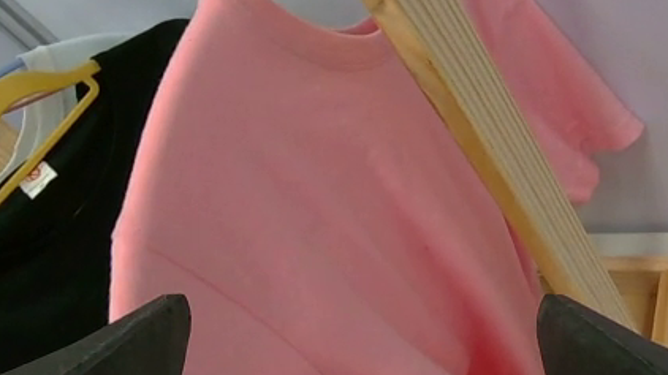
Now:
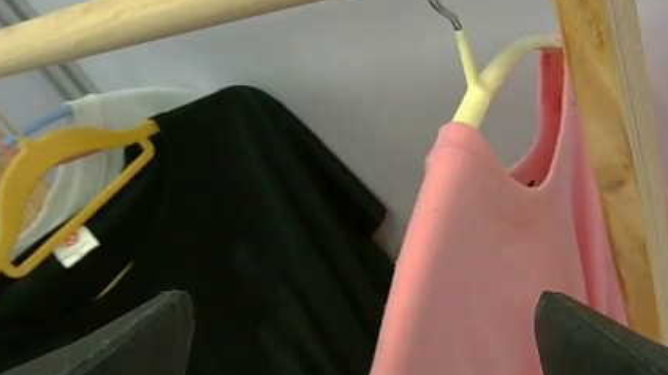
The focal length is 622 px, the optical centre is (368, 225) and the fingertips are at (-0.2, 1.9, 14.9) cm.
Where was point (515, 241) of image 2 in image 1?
[321, 79]
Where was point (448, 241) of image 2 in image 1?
[209, 66]
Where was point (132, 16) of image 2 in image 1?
out of view
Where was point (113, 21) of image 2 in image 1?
out of view
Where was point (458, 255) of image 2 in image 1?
[225, 79]
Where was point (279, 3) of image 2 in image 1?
out of view
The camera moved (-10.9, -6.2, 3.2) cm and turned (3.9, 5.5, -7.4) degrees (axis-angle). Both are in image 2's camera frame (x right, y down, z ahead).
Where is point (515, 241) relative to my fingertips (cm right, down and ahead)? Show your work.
Match in image 1: (321, 79)
Lens distortion: small
Corrected for the turn = (321, 79) rotated by (-3.9, -5.5, 7.4) degrees = (278, 113)
Shift in x = 278 − 515 = -237 px
Pixels from centre = 278 − 368 = -90 px
Depth = (focal length × move right − pixels from centre × move ahead) ÷ shift = (622 × (-10.9) − (-90) × 3.2) ÷ (-237) = (-6779.8 − (-288)) ÷ (-237) = -6491.8 ÷ (-237) = 27.4 cm
Right of the camera = (x − centre x) × depth ÷ focal length = (515 − 368) × 27.4 ÷ 622 = 6.5 cm
Down from the camera = (y − centre y) × depth ÷ focal length = (241 − 225) × 27.4 ÷ 622 = 0.7 cm
Offset = (right, down, depth) − fingertips = (6.5, 0.7, 27.4) − (-0.2, 1.9, 14.9) = (6.7, -1.2, 12.5) cm
Between the fingers? no
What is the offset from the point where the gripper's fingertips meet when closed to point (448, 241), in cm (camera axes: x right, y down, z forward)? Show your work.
Match in image 1: (209, 66)
Lens distortion: small
Corrected for the turn = (209, 66) rotated by (-3.9, -5.5, 7.4) degrees = (167, 83)
Shift in x = 167 − 448 = -281 px
Pixels from centre = 167 − 368 = -201 px
Depth = (focal length × move right − pixels from centre × move ahead) ÷ shift = (622 × (-10.9) − (-201) × 3.2) ÷ (-281) = (-6779.8 − (-643.2)) ÷ (-281) = -6136.6 ÷ (-281) = 21.8 cm
Right of the camera = (x − centre x) × depth ÷ focal length = (448 − 368) × 21.8 ÷ 622 = 2.8 cm
Down from the camera = (y − centre y) × depth ÷ focal length = (241 − 225) × 21.8 ÷ 622 = 0.6 cm
Offset = (right, down, depth) − fingertips = (2.8, 0.6, 21.8) − (-0.2, 1.9, 14.9) = (3.0, -1.3, 6.9) cm
Between the fingers? no
